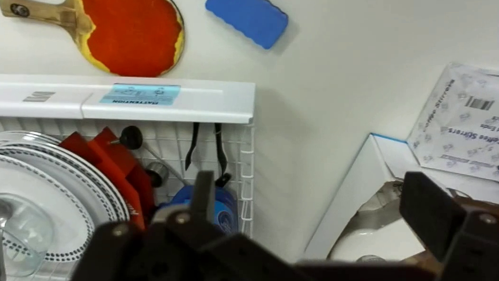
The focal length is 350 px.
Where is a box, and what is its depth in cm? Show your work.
Position in the image: (476, 135)
Edge pixels: (468, 175), (489, 70)
Size in pixels = √((489 − 468)² + (175 − 70)²) = 107 px
Real size ≈ 15.3 cm
Distance = focal length × real size / size in pixels = 350 × 15.3 / 107 = 50.0 cm
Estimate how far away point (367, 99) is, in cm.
54.3
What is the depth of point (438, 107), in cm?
50.9
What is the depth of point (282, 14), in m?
0.467
